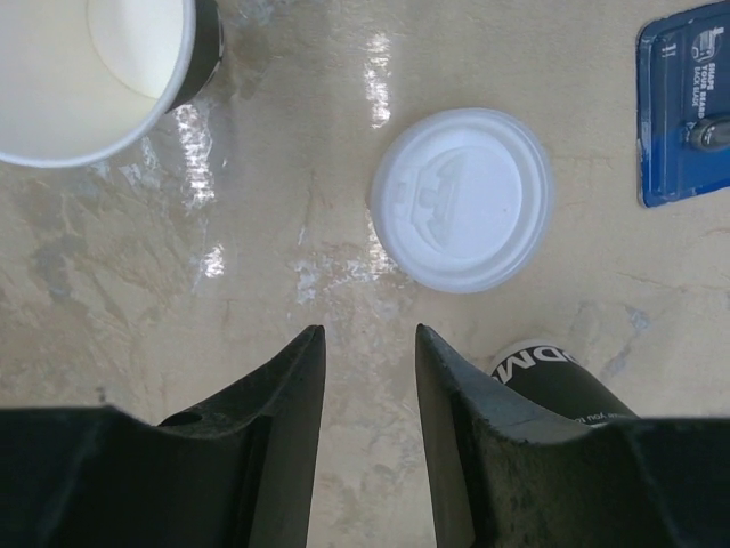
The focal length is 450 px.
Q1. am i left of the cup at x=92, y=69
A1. no

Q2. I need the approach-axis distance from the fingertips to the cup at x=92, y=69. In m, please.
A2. approx. 0.136 m

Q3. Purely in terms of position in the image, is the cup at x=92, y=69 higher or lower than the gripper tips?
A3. higher

